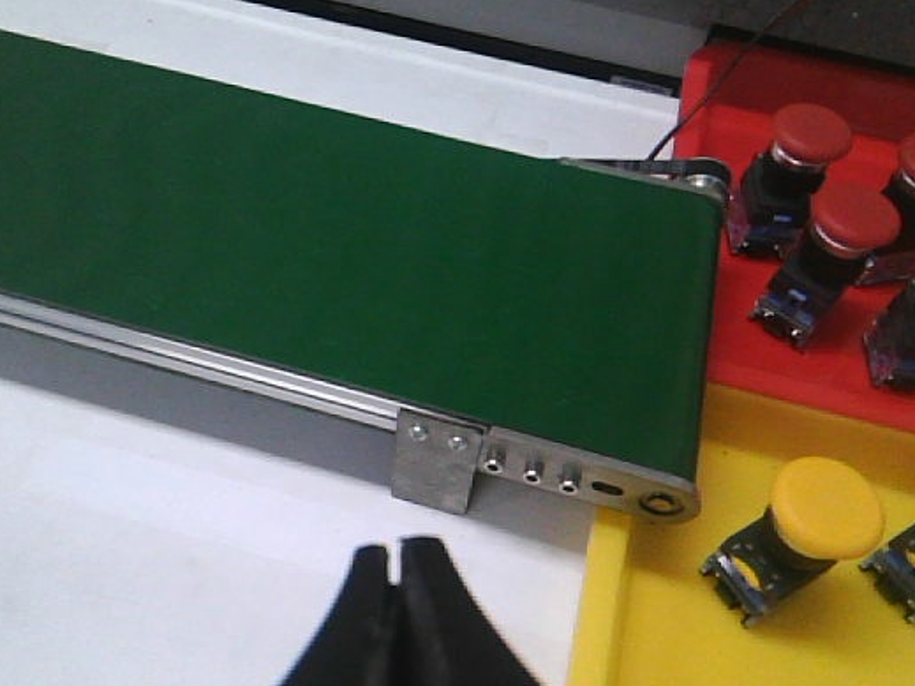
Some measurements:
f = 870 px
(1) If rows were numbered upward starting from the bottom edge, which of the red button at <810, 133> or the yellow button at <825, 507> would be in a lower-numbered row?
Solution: the yellow button
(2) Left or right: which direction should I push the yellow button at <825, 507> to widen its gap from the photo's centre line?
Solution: right
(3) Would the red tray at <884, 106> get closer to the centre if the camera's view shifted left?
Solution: no
